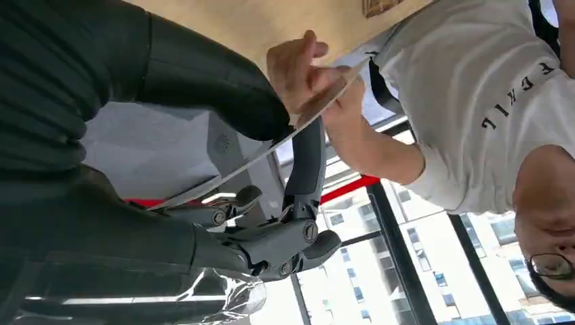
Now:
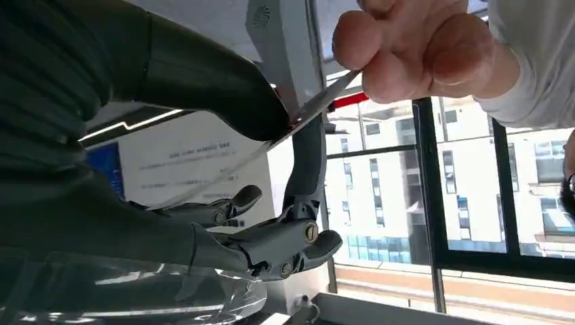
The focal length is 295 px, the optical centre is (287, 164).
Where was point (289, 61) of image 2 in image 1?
[252, 176]
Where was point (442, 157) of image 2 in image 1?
[407, 235]
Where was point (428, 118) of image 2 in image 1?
[384, 201]
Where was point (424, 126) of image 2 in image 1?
[383, 209]
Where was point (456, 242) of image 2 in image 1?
[448, 323]
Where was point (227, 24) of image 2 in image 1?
[187, 145]
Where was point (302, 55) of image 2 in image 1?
[262, 168]
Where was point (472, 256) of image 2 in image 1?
out of view
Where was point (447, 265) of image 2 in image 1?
out of view
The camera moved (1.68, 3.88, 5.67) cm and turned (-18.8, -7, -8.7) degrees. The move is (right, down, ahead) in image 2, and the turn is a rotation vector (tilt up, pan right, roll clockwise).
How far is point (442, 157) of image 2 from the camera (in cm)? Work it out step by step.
Match in image 1: (407, 235)
Lens distortion: small
Corrected for the turn = (407, 235) rotated by (18.8, 7, 8.7) degrees = (441, 159)
Shift in y = 159 - 157 = 2 px, too small to triangulate
Estimated depth ≈ 320.9 cm
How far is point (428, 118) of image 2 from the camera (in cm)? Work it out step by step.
Match in image 1: (384, 201)
Lens distortion: small
Corrected for the turn = (384, 201) rotated by (18.8, 7, 8.7) degrees = (427, 121)
Shift in y = 121 - 118 = 3 px, too small to triangulate
Estimated depth ≈ 321.8 cm
